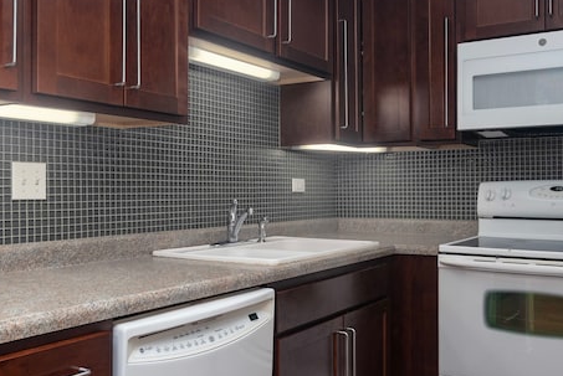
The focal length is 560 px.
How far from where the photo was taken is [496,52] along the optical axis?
2.37 meters

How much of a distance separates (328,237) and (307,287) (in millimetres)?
953

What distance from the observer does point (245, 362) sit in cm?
150

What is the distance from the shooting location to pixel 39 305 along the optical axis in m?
1.15

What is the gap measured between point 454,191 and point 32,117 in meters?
2.00

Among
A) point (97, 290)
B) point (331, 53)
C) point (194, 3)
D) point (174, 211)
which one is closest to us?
point (97, 290)

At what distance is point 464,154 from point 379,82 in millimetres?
574

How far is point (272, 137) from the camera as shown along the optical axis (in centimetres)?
271

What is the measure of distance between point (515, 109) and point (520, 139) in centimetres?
40

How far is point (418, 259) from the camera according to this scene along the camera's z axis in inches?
91.9

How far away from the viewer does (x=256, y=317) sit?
1.57 m

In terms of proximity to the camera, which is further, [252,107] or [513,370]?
[252,107]

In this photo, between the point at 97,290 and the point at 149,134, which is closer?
the point at 97,290

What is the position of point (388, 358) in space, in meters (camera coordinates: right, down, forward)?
(0.46, 0.73, 2.34)

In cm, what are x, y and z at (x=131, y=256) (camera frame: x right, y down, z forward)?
(-51, 23, 194)

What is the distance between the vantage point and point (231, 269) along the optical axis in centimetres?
163

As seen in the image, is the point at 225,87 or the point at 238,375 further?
the point at 225,87

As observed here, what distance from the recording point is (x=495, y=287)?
6.84 feet

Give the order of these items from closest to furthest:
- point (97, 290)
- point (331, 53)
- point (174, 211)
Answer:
1. point (97, 290)
2. point (174, 211)
3. point (331, 53)

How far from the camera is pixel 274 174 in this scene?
2.71m

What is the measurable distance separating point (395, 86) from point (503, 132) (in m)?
0.56

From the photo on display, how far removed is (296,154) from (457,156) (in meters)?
0.83

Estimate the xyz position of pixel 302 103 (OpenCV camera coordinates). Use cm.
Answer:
(10, -41, 267)
